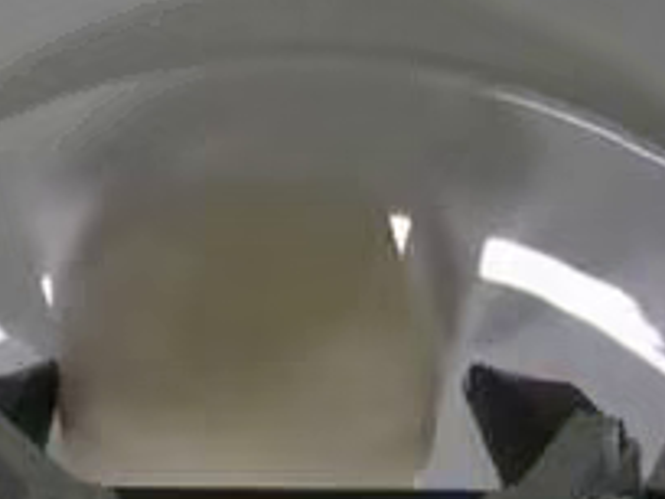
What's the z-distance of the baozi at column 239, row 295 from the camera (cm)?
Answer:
23.4
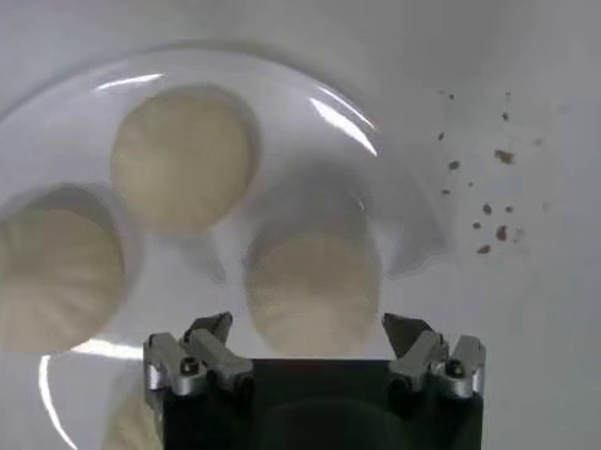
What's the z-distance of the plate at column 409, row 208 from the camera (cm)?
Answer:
25.8
